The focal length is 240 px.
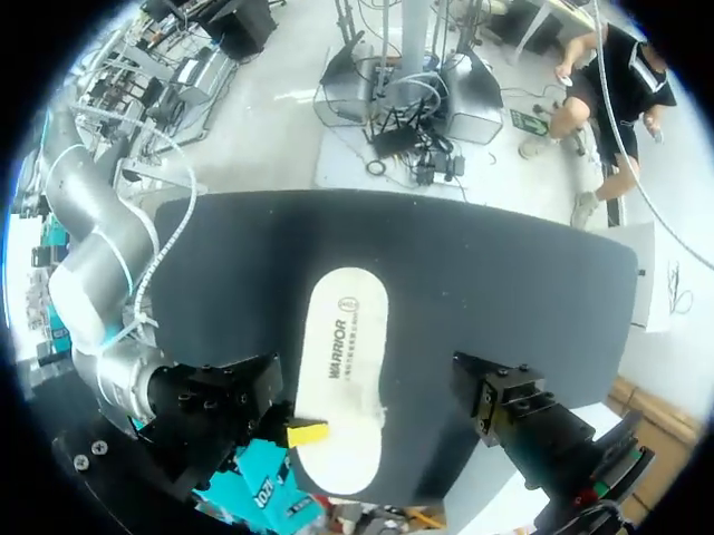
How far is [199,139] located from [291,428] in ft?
6.08

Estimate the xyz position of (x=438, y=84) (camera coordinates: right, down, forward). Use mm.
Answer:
(306, -784, 693)

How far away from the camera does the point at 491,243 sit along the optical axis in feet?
1.03

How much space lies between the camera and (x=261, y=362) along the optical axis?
9.0 cm

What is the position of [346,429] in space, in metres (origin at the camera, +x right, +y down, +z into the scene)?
(-0.016, 0.141, 0.182)

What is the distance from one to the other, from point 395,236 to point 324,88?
83.7 cm

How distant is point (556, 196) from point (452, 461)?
128.8 centimetres

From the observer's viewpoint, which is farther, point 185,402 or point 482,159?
point 482,159

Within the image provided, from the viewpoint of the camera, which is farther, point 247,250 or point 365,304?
point 247,250

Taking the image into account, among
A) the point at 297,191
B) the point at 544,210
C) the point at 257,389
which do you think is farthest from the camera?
the point at 544,210

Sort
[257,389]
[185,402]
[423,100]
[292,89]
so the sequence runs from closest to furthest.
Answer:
1. [185,402]
2. [257,389]
3. [423,100]
4. [292,89]

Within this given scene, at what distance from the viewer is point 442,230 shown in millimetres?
324

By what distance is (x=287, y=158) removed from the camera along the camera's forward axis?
1095mm

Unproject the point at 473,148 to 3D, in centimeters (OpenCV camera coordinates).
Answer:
(51.9, -60.2, 91.8)

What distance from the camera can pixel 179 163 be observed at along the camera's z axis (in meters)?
1.21

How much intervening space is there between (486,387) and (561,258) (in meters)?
0.38

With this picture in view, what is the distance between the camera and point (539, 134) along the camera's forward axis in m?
0.89

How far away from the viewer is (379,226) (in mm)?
334

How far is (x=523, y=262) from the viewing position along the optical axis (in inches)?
12.21

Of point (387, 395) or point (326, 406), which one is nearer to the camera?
point (326, 406)

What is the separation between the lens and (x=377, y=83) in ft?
2.26

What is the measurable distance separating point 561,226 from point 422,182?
2.255 feet

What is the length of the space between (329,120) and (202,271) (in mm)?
867
